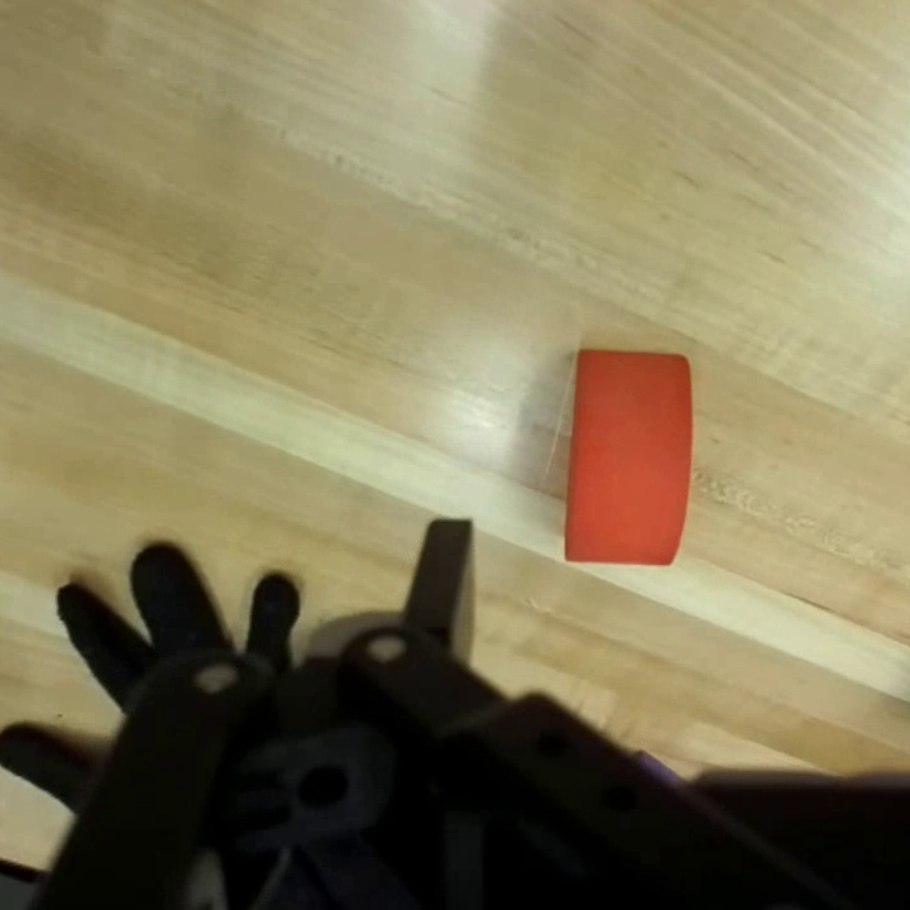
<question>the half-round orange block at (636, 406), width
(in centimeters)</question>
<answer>The half-round orange block at (636, 406): about 3.6 cm.</answer>
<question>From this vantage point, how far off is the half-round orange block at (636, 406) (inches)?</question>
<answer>Approximately 11.2 in.</answer>
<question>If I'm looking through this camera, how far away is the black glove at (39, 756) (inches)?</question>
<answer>I'd say 16.2 in.</answer>
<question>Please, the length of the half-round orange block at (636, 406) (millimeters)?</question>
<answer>67 mm or so.</answer>
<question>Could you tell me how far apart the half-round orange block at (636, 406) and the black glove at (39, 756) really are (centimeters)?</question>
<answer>It comes to 32.1 cm.</answer>
